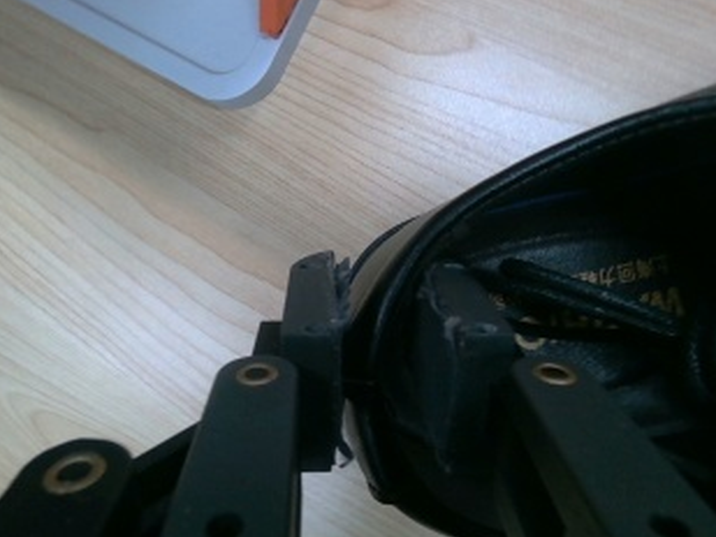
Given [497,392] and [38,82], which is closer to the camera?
[497,392]

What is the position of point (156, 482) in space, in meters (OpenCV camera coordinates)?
(-0.026, 0.027, 0.062)

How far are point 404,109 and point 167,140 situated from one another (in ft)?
0.313

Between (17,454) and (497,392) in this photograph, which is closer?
(497,392)

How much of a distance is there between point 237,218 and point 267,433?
0.146m

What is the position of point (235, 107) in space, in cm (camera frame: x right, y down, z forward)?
(-4.7, -6.1, 19.0)

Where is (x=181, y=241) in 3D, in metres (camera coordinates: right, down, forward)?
(-0.071, -0.011, 0.201)

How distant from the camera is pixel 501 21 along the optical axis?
0.171 metres

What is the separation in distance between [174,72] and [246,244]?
69 millimetres

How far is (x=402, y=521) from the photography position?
0.190 m

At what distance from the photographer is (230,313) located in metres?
0.199

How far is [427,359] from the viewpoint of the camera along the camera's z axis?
0.284ft

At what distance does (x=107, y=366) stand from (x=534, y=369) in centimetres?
19.4

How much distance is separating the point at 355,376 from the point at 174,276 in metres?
0.136

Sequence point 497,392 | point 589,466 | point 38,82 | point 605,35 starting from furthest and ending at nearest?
point 38,82 > point 605,35 > point 497,392 > point 589,466

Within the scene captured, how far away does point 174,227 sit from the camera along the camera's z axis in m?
0.202

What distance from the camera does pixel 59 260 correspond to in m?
0.214

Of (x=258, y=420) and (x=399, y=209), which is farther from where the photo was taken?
(x=399, y=209)

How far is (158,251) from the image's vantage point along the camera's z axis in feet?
0.669

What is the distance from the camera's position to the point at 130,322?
209 millimetres

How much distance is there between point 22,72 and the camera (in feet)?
0.696

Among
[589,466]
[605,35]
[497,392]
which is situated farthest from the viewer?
[605,35]

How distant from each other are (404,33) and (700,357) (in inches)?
5.44
